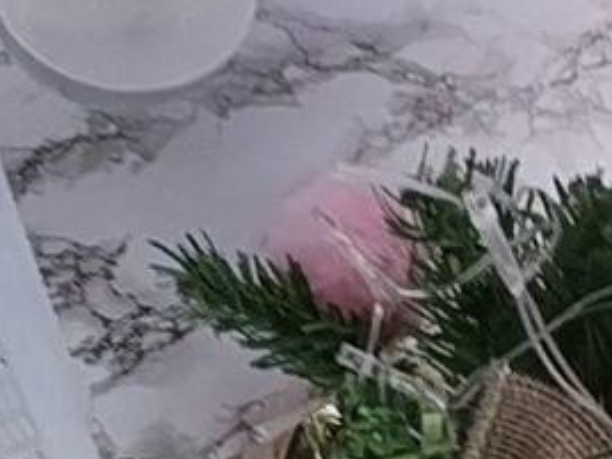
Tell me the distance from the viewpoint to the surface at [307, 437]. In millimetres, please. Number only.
283
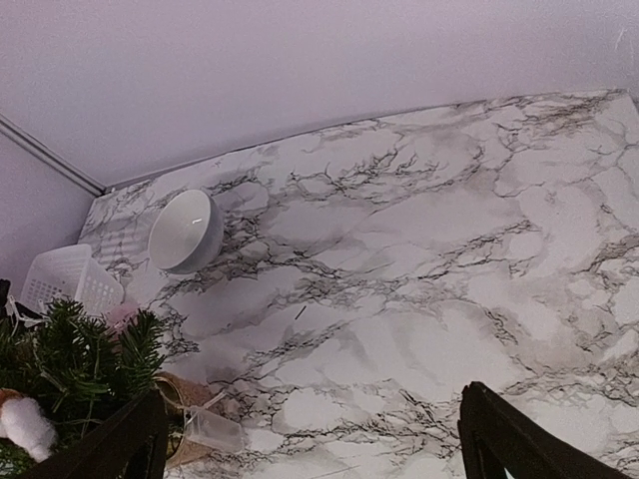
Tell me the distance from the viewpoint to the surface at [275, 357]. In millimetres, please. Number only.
354
